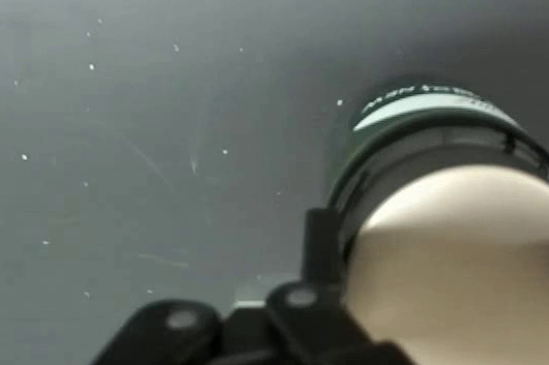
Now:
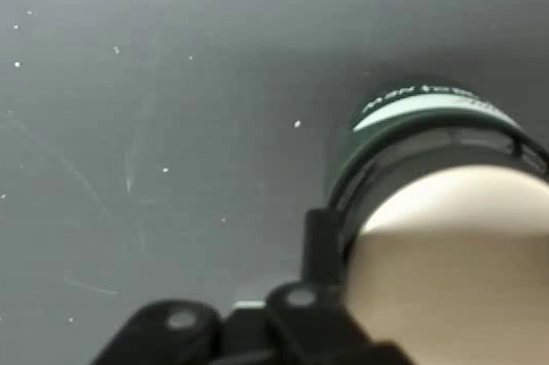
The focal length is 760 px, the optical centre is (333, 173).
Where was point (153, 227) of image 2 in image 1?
[217, 206]
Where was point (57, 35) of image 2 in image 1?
[124, 40]
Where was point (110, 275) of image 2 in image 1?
[181, 251]
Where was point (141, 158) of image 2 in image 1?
[202, 144]
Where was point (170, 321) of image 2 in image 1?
on the gripper
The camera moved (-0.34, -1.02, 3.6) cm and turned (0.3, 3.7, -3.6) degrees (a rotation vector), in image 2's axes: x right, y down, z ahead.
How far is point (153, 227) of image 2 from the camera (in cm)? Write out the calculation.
Match in image 1: (217, 206)
Lens distortion: small
With the camera's turn undone = (217, 206) rotated by (-0.3, -3.7, 3.6) degrees = (164, 201)
Shift in y = 201 - 227 = -26 px
Pixels from centre = 201 - 173 = 28 px
Depth = (focal length * move down - pixels from centre * move ahead) / shift = (760 * (-1.02) - 28 * 3.6) / (-26) = (-775.2 - 100.8) / (-26) = -876 / (-26) = 33.7 cm
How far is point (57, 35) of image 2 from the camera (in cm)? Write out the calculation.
Match in image 1: (124, 40)
Lens distortion: small
With the camera's turn undone = (124, 40) rotated by (-0.3, -3.7, 3.6) degrees = (79, 27)
Shift in x = 79 - 57 = 22 px
Pixels from centre = 79 - 333 = -254 px
Depth = (focal length * move right - pixels from centre * move ahead) / shift = (760 * (-0.34) - (-254) * 3.6) / 22 = (-258.4 - (-914.4)) / 22 = 656 / 22 = 29.8 cm
